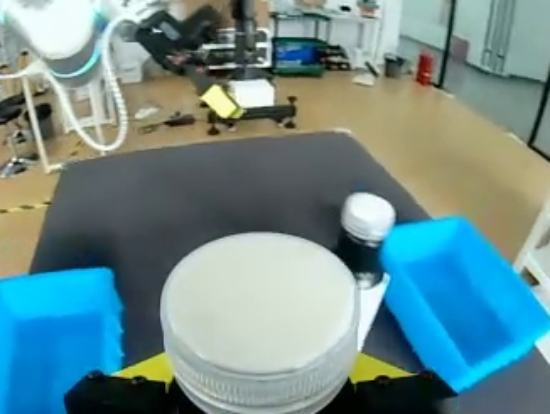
Identify the one closer to the camera: the point at (208,318) or the point at (194,137).
Answer:
point at (208,318)
Identify the one closer to the camera: the point at (549,296) or the point at (468,31).
Answer:
point at (549,296)
Identify the one closer to the camera: the point at (390,392) or the point at (125,76).
Answer:
point at (390,392)
What's the depth to the point at (321,80), in m? Just the number.
Answer:
3.82
